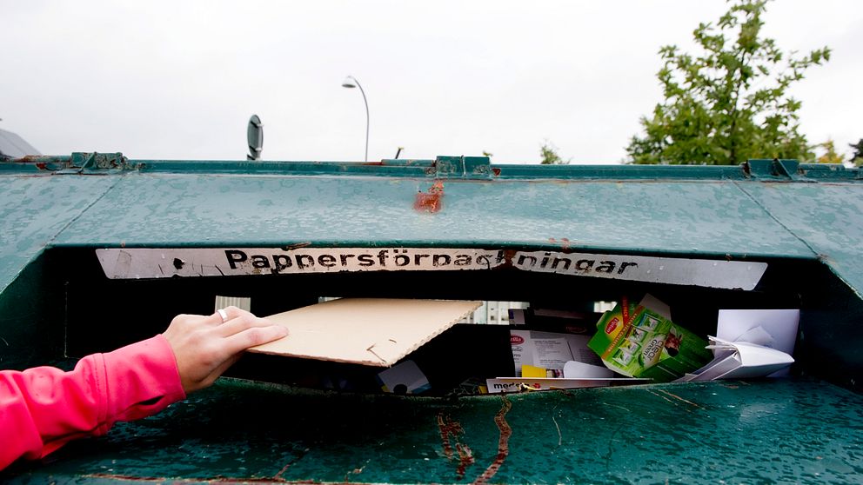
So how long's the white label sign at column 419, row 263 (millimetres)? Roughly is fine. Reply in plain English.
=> That's around 932 mm.
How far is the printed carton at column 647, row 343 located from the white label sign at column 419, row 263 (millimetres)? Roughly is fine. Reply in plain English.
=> About 402 mm apart.
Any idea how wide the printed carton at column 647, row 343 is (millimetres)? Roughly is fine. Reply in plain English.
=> roughly 122 mm
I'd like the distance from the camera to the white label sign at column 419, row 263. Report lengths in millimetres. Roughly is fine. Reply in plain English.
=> Close to 925 mm.
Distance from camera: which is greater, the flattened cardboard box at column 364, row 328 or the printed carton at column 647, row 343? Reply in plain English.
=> The printed carton is further away.
